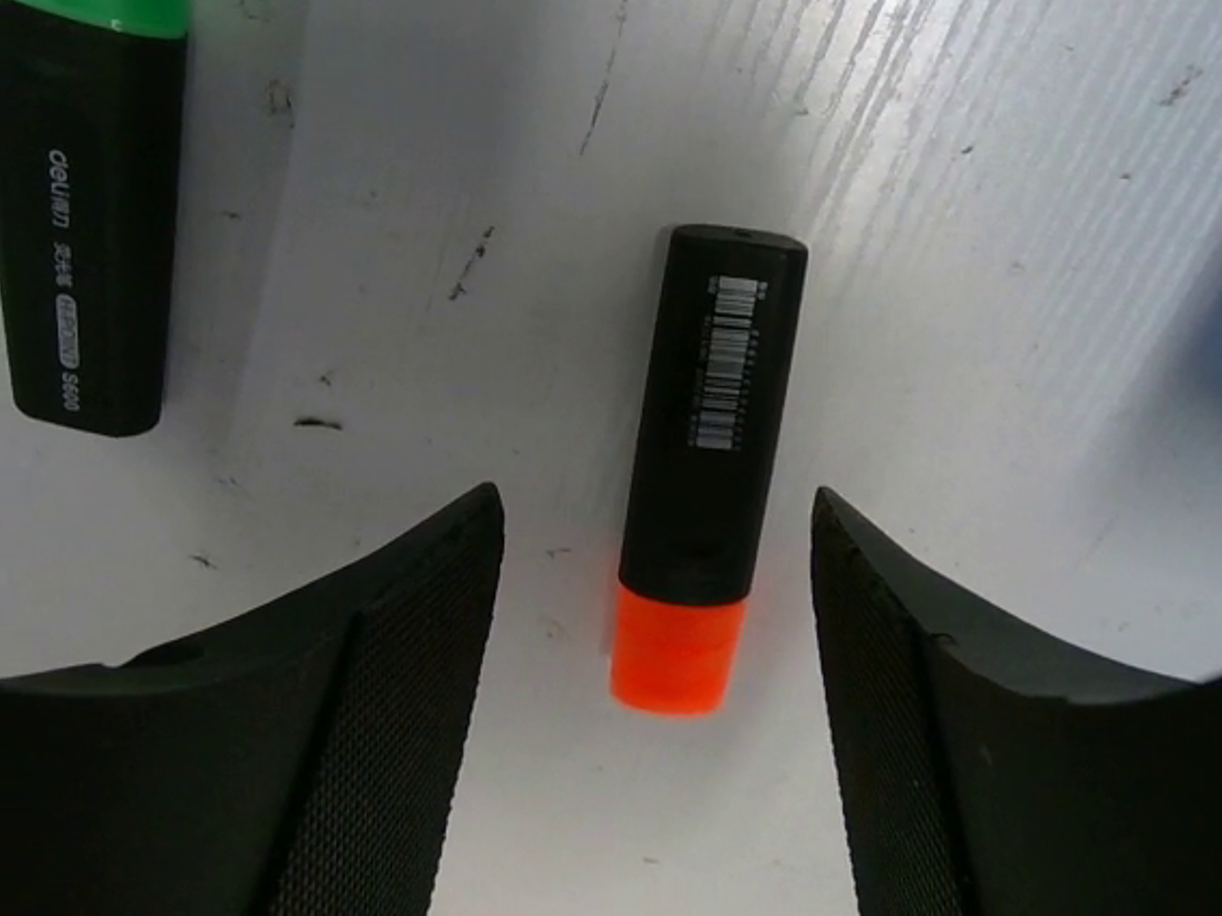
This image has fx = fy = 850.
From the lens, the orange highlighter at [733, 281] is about 14.3 cm away.
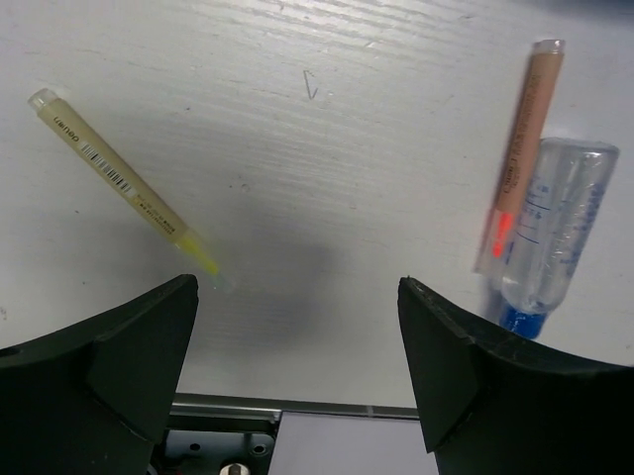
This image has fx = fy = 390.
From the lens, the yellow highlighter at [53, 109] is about 15.6 cm away.
